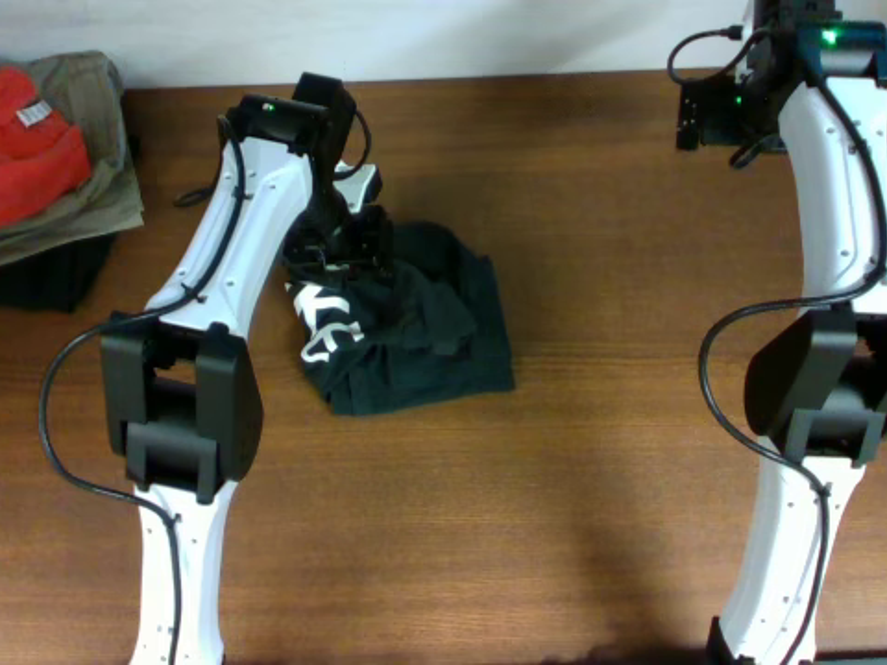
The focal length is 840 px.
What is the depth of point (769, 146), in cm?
79.6
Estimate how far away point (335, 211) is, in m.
0.769
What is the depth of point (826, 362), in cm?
54.5
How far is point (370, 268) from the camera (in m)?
0.819
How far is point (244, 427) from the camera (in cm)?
58.4
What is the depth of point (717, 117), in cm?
79.8
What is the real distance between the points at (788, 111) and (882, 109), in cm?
6.3
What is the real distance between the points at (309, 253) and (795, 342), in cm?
44.8
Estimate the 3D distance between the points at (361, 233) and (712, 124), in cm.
34.9
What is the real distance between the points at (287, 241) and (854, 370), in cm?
51.6
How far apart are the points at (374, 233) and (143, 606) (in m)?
0.385
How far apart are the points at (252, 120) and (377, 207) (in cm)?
19.6
